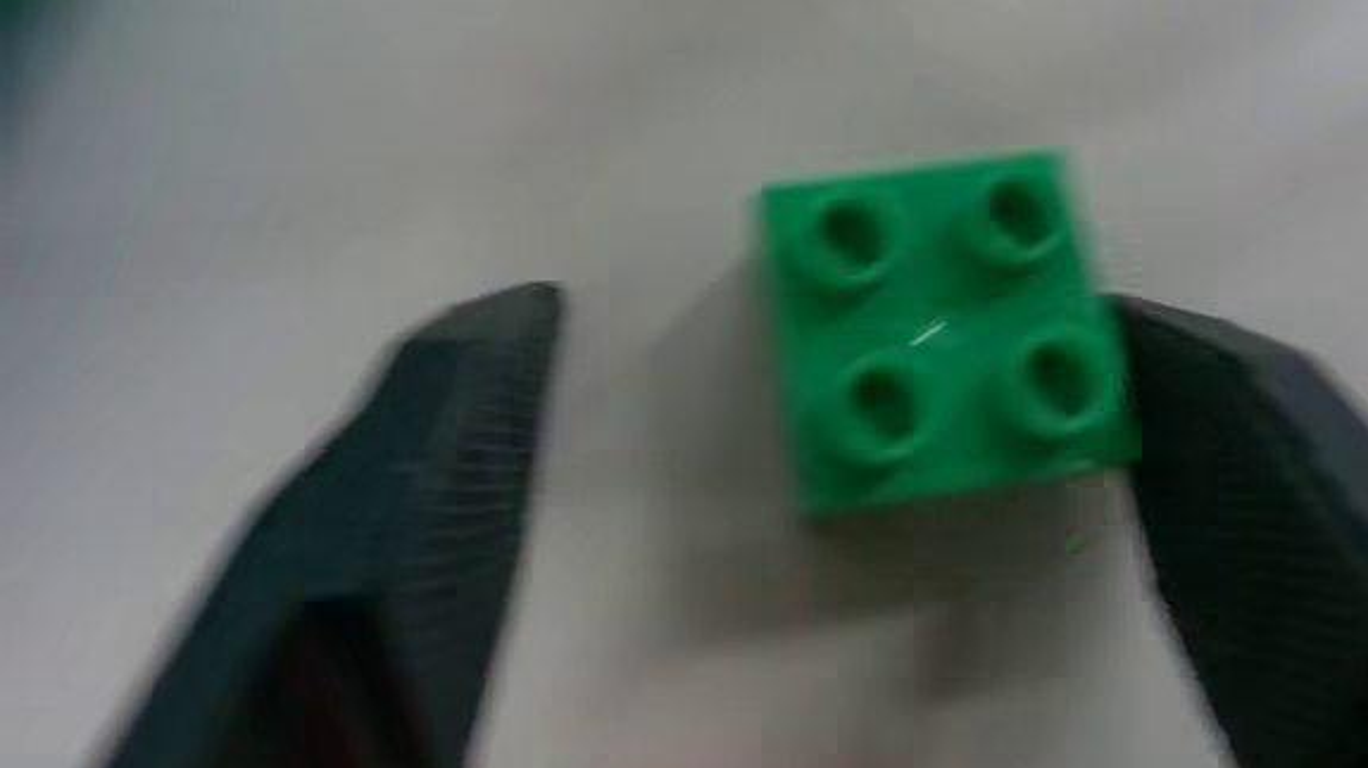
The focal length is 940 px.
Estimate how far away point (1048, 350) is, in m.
0.09
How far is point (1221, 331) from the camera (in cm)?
9.1
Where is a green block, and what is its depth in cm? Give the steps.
Position in the image: (948, 343)
Opposite edges: (779, 352), (1104, 306)
Apparent span = √((1104 - 779)² + (352 - 306)²) = 328 px
Physical span ≈ 3.2 cm
Depth = focal length · physical span / apparent span = 940 · 3.2 / 328 = 9.2 cm
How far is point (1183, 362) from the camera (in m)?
0.09
